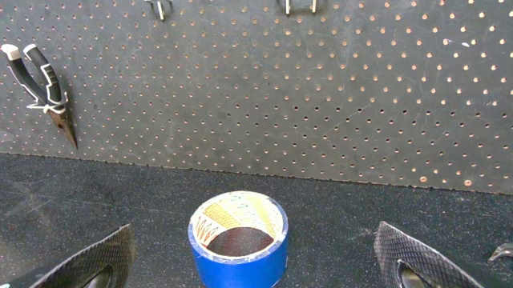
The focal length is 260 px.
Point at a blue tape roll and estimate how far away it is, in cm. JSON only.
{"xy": [252, 271], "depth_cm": 21.9}
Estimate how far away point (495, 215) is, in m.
0.301
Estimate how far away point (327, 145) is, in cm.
35.1
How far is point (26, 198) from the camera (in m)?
0.365
